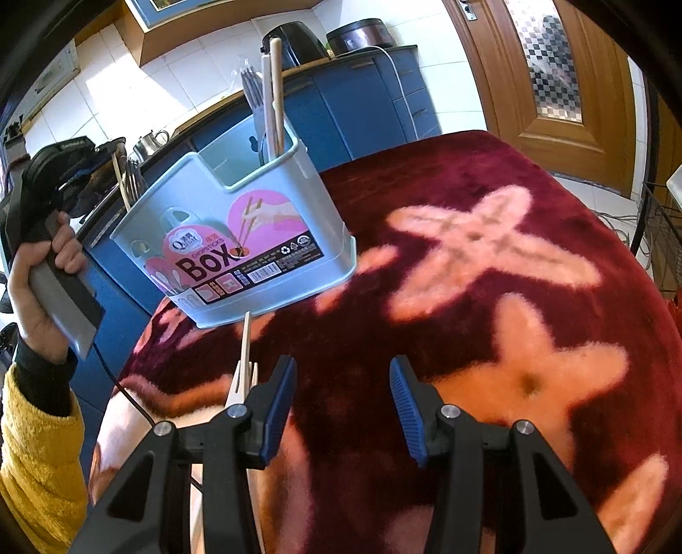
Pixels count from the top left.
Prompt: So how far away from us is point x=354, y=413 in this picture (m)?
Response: 0.121 m.

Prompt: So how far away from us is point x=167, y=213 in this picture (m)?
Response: 0.150 m.

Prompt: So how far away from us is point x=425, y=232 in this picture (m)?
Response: 0.196 m.

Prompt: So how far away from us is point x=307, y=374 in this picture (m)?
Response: 0.149 m.

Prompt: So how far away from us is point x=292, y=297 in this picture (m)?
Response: 0.210 m.

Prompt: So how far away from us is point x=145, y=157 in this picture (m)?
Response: 0.683 m.

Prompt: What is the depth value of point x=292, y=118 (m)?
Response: 0.671 m.

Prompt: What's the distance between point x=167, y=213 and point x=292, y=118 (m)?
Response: 0.721 m.

